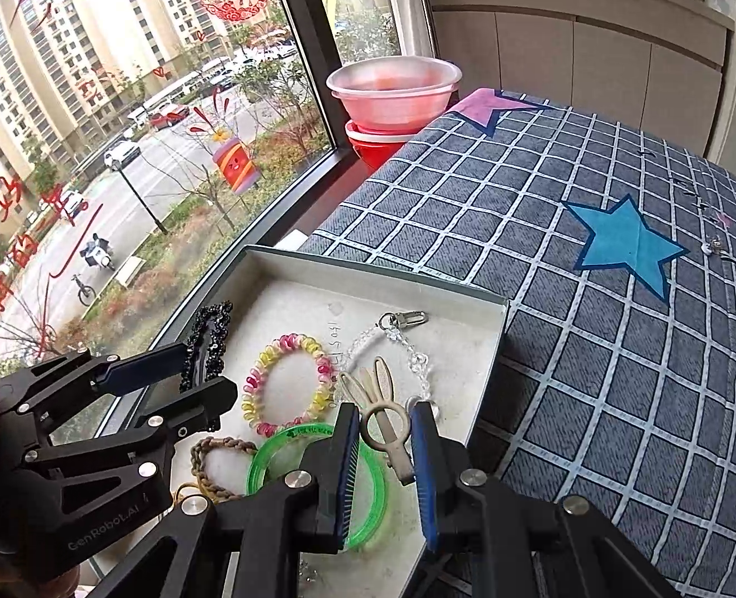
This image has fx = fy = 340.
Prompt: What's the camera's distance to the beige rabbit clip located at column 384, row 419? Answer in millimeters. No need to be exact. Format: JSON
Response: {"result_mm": 123}

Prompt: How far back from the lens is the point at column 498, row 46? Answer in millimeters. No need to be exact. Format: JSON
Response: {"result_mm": 957}

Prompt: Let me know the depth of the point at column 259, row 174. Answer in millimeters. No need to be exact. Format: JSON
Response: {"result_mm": 968}

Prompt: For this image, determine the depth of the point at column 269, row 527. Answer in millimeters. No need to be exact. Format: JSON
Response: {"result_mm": 56}

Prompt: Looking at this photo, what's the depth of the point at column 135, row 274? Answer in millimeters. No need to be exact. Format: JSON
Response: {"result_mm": 733}

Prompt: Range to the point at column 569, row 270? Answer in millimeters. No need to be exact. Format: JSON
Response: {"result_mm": 223}

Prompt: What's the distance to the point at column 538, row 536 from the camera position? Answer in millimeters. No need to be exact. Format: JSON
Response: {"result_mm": 56}

